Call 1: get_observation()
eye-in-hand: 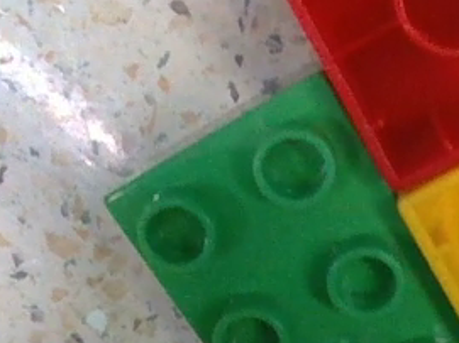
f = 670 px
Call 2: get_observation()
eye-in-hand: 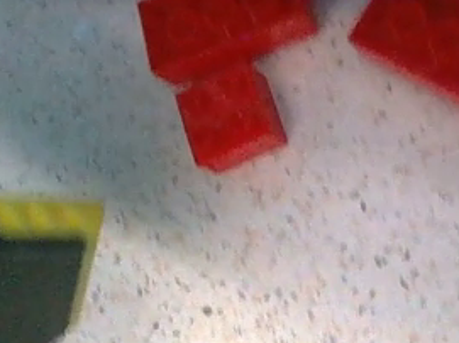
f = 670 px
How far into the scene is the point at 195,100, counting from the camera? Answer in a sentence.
In camera coordinates, the point at 195,100 has a depth of 25.6 cm.

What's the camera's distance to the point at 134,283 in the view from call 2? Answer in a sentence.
Looking through the camera, the point at 134,283 in the view from call 2 is about 27.7 cm away.

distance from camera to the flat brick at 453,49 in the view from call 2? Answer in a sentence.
From the lens, the flat brick at 453,49 in the view from call 2 is about 21.6 cm away.

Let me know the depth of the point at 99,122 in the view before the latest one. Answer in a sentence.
The point at 99,122 in the view before the latest one lies at roughly 10.2 cm from the camera.

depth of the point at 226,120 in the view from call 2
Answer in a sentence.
The depth of the point at 226,120 in the view from call 2 is 24.9 cm.

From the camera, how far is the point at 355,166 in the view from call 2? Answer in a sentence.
The point at 355,166 in the view from call 2 appears at a camera distance of 24.4 cm.

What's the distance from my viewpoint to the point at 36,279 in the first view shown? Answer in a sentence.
The point at 36,279 in the first view shown lies at roughly 11.1 cm from the camera.

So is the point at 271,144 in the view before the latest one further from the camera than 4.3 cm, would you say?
Yep.

